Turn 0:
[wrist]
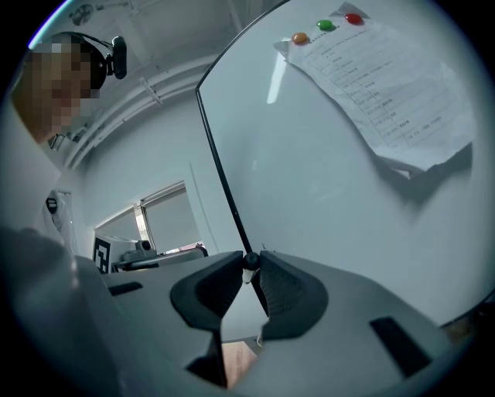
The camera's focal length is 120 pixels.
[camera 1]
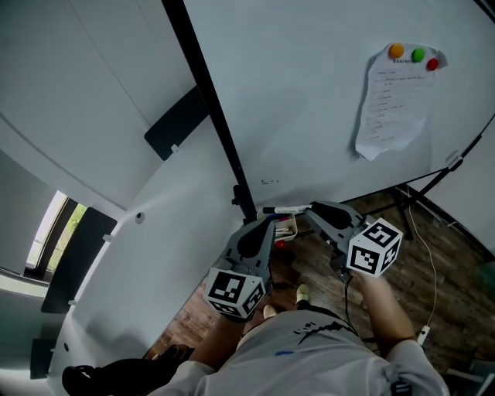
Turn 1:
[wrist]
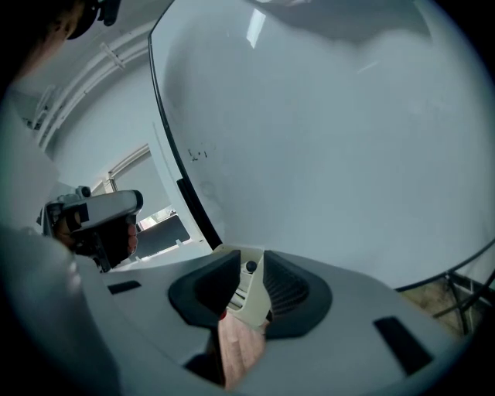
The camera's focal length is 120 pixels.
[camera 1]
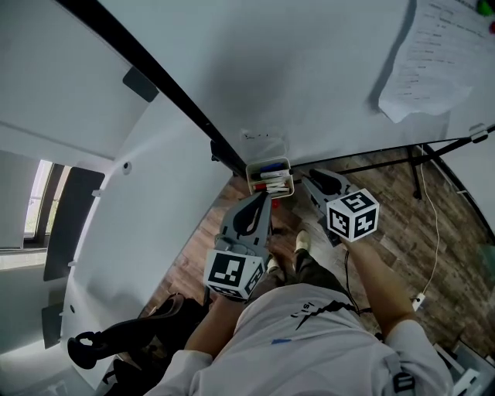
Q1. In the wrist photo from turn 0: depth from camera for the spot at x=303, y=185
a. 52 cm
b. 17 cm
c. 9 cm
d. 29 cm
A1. b. 17 cm

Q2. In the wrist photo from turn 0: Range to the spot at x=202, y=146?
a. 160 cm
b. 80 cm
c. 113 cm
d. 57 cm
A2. c. 113 cm

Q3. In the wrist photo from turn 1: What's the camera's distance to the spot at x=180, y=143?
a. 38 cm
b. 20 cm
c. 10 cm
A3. b. 20 cm

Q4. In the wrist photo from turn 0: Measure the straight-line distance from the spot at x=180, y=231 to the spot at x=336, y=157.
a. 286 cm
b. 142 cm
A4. b. 142 cm

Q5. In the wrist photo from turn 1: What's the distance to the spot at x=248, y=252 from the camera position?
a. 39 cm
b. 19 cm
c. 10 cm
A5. b. 19 cm

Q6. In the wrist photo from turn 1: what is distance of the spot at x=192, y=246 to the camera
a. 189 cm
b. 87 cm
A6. b. 87 cm

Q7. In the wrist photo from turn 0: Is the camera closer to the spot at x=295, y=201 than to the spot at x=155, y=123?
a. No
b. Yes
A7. b. Yes

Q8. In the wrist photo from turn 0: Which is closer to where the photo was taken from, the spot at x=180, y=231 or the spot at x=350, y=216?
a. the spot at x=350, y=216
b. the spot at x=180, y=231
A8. a. the spot at x=350, y=216

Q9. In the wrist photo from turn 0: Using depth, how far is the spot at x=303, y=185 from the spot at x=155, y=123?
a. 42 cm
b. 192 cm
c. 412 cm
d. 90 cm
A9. b. 192 cm

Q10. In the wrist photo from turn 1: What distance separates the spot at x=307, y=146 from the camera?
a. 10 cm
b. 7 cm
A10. a. 10 cm

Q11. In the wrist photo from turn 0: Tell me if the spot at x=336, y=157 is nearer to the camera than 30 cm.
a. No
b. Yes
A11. b. Yes

